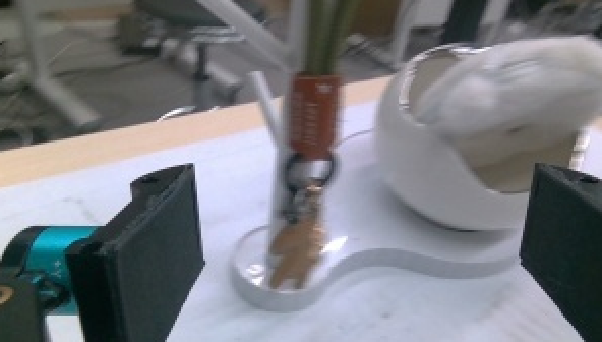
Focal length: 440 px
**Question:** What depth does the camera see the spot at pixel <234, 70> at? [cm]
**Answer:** 204 cm

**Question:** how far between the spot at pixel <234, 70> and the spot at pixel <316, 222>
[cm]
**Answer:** 190 cm

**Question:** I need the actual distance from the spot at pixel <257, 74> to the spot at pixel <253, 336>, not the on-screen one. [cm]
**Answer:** 14 cm

